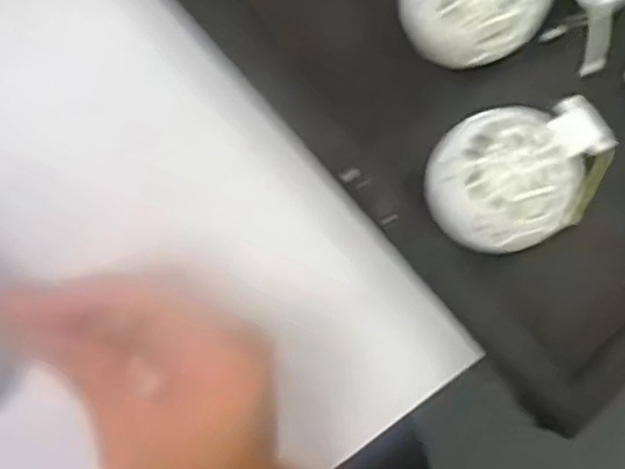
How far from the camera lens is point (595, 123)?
331 millimetres

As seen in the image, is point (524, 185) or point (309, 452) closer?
point (524, 185)

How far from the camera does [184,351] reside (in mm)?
237

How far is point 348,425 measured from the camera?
0.339 metres

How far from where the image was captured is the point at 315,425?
1.101 feet

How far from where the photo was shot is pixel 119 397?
0.236 meters

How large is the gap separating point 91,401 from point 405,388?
0.164m

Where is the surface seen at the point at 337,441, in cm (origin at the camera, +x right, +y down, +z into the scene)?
(1.2, 10.0, 33.7)

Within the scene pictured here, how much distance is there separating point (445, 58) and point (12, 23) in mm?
244

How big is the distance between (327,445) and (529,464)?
31.66 inches

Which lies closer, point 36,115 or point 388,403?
point 388,403

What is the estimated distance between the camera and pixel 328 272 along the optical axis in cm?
35.8

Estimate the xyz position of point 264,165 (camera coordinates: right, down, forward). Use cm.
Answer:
(-2.6, -3.7, 37.9)

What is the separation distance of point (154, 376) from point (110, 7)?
238 millimetres

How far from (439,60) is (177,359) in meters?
0.196

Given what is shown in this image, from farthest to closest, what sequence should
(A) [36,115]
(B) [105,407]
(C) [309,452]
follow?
(A) [36,115]
(C) [309,452]
(B) [105,407]

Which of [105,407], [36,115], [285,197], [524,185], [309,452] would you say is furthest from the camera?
[36,115]

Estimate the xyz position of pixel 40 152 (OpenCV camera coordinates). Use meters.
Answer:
(-0.167, -0.050, 0.427)

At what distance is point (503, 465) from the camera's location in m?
1.039

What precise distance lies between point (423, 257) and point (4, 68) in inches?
10.63

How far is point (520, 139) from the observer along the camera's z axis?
1.005ft

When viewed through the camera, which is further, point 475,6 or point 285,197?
point 285,197

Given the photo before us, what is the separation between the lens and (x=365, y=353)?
0.343m
